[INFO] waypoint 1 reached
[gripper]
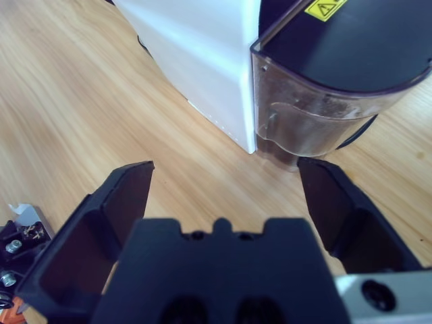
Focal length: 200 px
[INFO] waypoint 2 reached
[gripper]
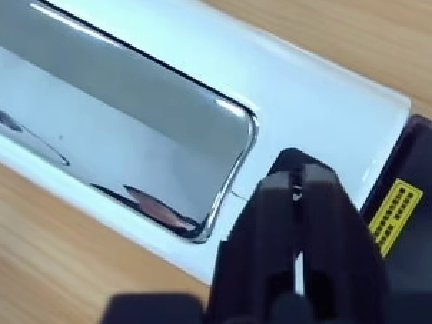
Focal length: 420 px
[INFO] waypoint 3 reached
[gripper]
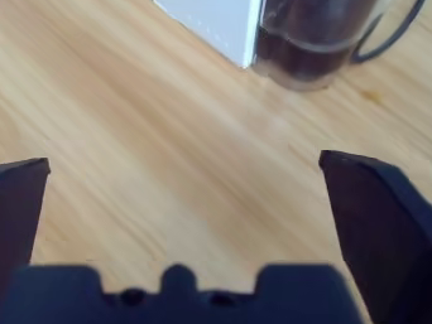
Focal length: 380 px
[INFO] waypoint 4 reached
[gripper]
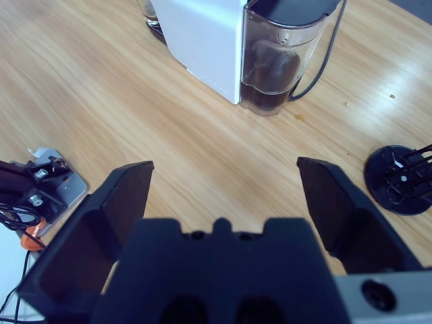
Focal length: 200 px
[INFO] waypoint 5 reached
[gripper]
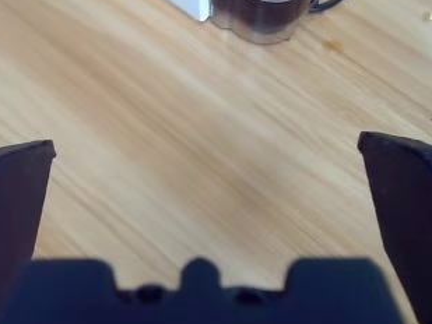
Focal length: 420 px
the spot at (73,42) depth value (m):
0.36
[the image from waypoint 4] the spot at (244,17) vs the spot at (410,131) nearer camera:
spot at (244,17)
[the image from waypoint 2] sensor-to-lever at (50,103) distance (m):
0.16
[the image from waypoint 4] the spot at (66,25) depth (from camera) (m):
0.44
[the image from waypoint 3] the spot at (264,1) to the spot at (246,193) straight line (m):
0.15
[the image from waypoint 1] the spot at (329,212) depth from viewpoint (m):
0.09
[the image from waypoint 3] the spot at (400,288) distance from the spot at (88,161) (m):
0.29
